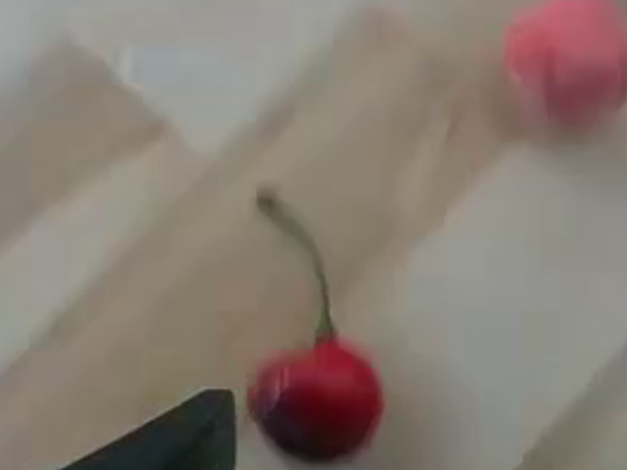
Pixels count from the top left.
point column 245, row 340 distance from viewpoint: 15 cm.
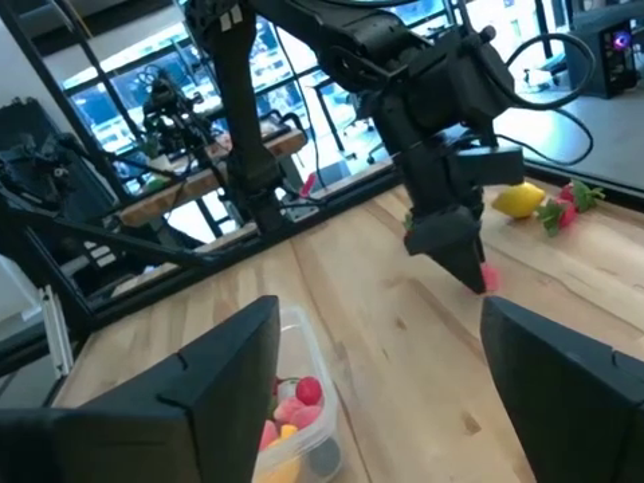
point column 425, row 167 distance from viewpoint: 39 cm.
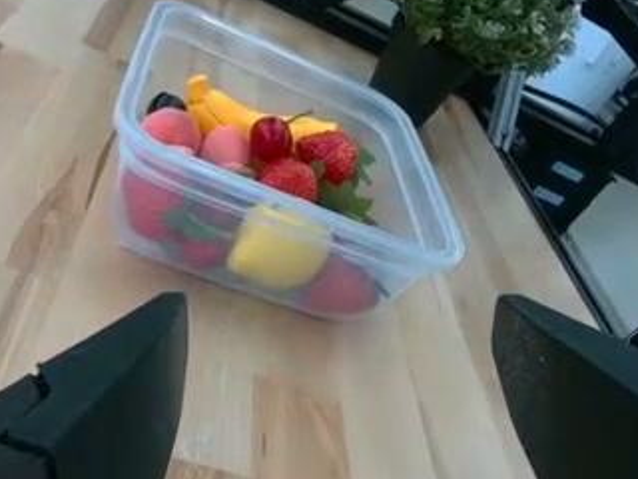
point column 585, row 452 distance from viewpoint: 8 cm.
